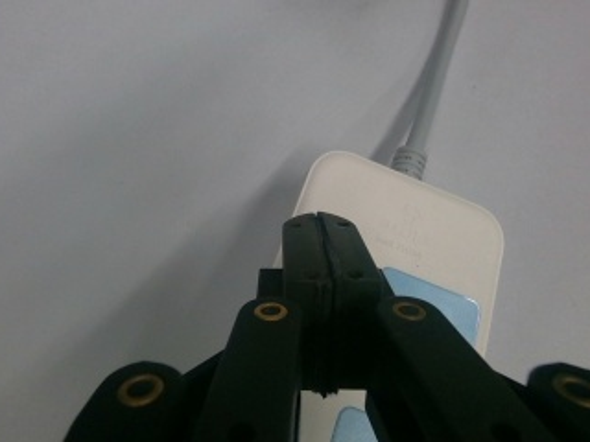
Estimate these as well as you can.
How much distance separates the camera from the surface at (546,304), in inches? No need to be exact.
7 inches
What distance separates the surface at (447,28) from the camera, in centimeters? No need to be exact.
20 centimeters
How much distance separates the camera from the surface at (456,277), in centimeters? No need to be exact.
13 centimeters
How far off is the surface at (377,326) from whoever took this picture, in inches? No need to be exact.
3 inches
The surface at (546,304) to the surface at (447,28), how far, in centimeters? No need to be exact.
14 centimeters
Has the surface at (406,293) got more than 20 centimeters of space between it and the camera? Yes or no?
no
